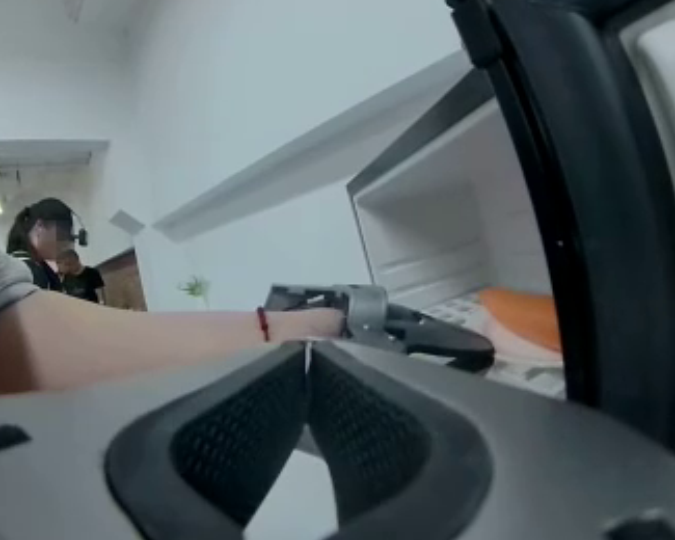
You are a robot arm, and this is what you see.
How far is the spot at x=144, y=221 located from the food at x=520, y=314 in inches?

90.8

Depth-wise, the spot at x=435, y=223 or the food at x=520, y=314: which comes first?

food at x=520, y=314

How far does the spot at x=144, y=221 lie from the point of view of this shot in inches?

77.4

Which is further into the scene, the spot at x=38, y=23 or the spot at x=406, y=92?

spot at x=38, y=23

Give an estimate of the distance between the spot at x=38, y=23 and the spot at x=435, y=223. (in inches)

116.9

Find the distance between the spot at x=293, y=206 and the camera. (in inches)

48.3

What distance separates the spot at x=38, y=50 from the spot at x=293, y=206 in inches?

90.9

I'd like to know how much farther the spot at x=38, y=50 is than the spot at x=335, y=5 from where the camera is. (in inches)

22.6

